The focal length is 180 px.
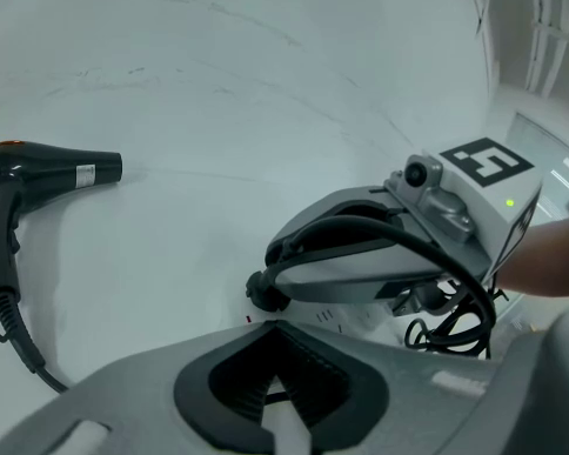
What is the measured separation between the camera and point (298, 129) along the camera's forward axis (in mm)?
389

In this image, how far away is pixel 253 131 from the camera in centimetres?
34.2

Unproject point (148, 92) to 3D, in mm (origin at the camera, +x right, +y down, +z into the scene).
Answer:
(-218, -225, 205)

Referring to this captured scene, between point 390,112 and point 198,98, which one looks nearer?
point 198,98

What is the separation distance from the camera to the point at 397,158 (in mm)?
672

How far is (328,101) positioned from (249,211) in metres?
0.338

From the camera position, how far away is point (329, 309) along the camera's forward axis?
138 mm

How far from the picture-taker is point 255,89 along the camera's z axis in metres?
0.292

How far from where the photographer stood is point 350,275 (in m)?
0.086

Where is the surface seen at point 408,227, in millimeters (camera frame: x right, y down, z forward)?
(81, -1, 103)

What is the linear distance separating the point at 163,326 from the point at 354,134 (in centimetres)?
59.3

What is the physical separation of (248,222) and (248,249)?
58 millimetres

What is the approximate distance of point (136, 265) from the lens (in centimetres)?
13.1

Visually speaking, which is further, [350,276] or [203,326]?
[203,326]

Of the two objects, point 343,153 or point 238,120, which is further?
point 343,153

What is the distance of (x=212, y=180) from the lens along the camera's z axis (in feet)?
1.056

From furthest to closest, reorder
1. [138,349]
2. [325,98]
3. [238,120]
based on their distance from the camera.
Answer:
[325,98] > [238,120] > [138,349]

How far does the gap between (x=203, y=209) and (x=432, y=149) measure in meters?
1.188

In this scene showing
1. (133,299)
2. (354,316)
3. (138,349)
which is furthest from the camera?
(354,316)

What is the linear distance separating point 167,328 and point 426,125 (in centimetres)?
106.6

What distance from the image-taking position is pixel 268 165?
0.411m

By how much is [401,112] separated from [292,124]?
462 mm

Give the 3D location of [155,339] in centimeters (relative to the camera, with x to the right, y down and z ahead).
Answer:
(-8.9, 7.7, 9.3)
